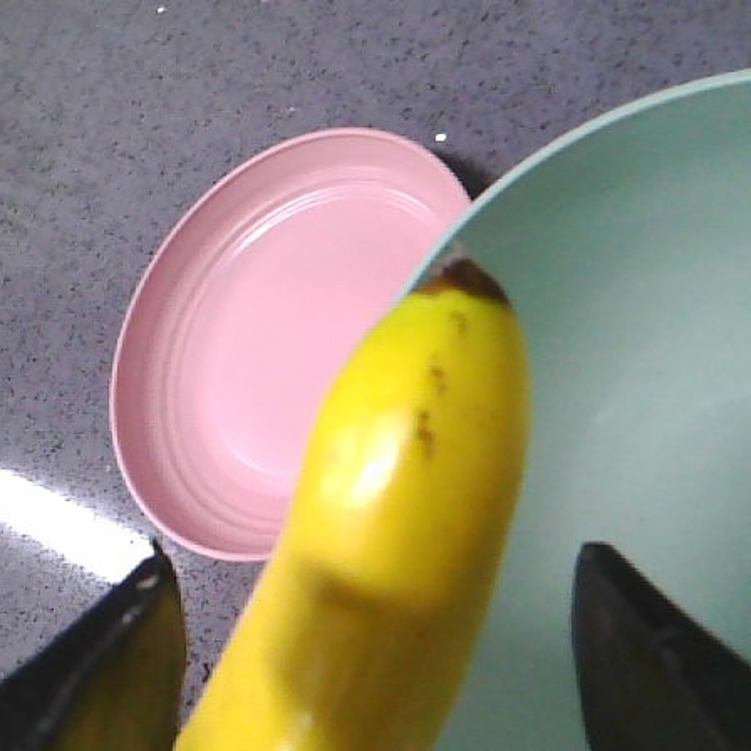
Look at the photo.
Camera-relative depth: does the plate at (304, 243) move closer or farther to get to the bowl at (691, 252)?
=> closer
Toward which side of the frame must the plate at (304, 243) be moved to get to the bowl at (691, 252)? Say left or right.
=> right
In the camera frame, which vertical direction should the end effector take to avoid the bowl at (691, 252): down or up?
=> down
